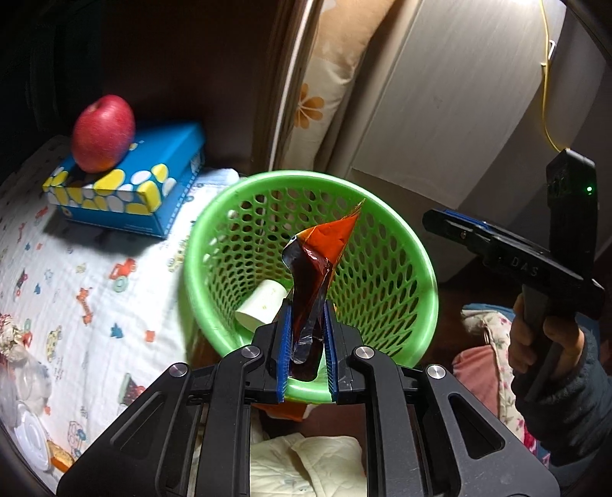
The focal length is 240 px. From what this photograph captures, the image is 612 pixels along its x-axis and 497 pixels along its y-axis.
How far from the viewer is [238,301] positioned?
0.387m

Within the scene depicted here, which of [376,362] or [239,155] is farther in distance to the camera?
[239,155]

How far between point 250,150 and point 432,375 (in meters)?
0.341

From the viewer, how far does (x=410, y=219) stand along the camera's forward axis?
684 mm

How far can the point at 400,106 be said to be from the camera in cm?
42.5

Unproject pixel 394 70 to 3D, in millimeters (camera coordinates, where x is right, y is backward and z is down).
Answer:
(179, -362, -366)

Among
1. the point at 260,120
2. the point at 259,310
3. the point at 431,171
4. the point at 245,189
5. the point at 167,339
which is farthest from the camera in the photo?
the point at 431,171

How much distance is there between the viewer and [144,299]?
0.200 meters

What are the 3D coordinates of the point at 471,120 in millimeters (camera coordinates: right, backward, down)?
(387, -399, -301)

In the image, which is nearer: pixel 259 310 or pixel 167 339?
pixel 167 339

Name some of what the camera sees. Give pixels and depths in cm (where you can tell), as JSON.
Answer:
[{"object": "blue tissue box", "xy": [152, 190], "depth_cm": 19.3}, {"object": "orange foil wrapper", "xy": [325, 244], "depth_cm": 10.4}, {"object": "red apple", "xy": [103, 133]}, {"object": "green mesh trash basket", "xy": [214, 229]}, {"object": "patterned cloth", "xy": [77, 287]}, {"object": "white lid", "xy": [30, 439]}]

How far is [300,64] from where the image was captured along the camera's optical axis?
465 mm

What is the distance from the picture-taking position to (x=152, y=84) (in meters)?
0.222

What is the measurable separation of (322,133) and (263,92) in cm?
38.2

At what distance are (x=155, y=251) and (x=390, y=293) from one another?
1.010 feet

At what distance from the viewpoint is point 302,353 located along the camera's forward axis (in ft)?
0.343

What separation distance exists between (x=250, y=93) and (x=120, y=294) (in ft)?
0.939

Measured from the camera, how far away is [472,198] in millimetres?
575
